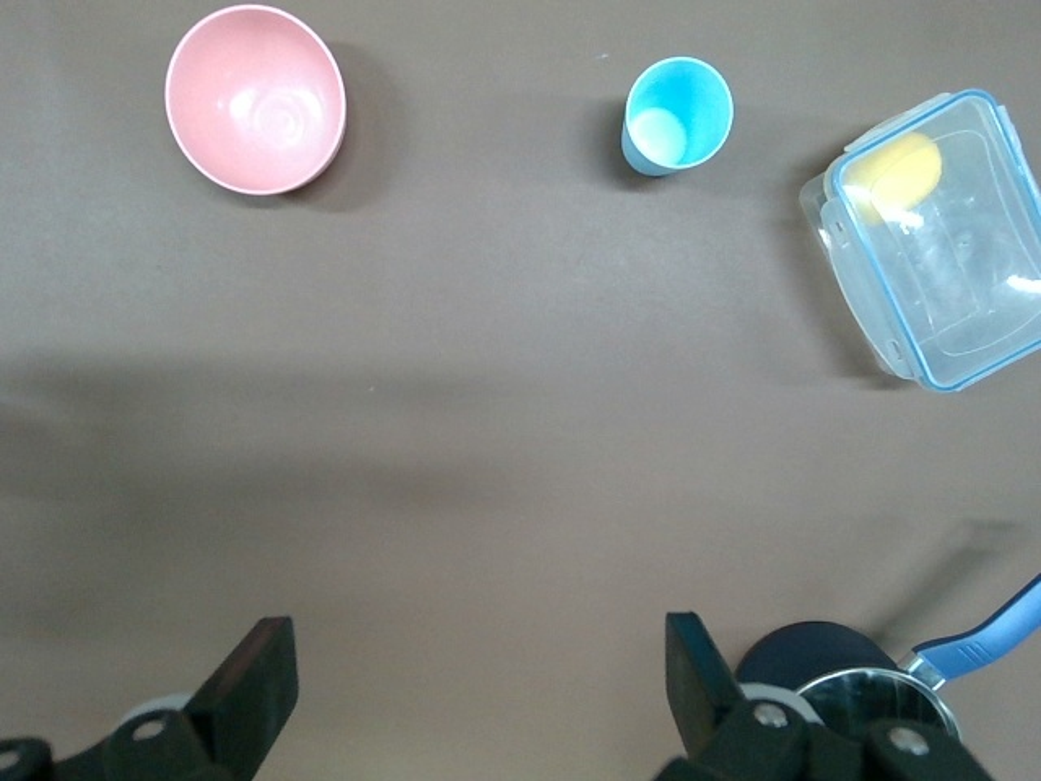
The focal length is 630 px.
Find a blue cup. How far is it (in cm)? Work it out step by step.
Position in the image: (677, 122)
Edges: (677, 57), (677, 170)
Size in the image = 170 - 57 = 113 px
Actual size ≈ 9.0 cm
Depth = focal length × actual size / size in the image = 630 × 9.0 / 113 = 50.2 cm
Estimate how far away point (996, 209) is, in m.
0.48
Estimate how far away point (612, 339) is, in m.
0.55
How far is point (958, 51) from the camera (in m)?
0.52
